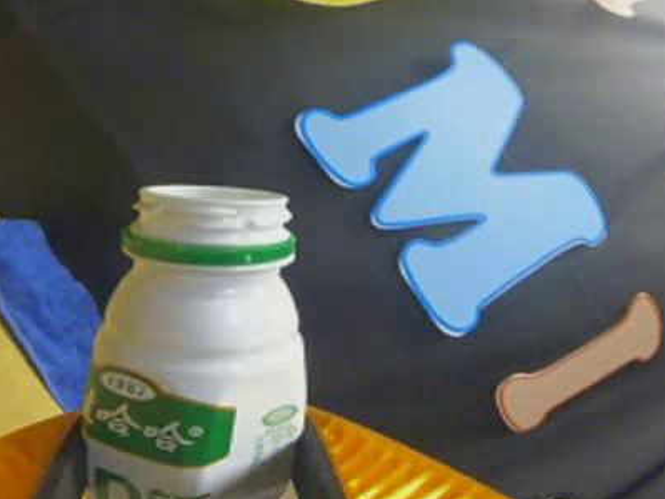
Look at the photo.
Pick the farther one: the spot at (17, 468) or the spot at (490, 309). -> spot at (490, 309)
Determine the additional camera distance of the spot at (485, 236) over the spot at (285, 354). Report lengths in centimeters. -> 50.5
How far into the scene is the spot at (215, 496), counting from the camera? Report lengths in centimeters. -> 11.6
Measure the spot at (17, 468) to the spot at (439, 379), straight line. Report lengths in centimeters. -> 55.2
